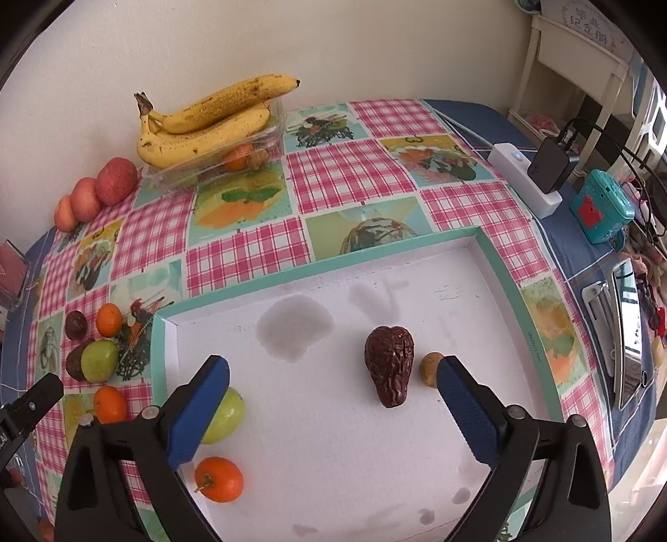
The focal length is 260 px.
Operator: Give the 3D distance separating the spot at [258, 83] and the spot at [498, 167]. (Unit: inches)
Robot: 12.2 in
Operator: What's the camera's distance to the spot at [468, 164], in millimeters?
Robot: 264 mm
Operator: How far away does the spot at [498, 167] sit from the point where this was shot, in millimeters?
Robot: 266 mm
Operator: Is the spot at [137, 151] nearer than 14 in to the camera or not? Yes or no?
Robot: yes
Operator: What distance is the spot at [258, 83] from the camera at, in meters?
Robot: 0.226 m
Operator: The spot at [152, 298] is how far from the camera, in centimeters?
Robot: 20.6 cm
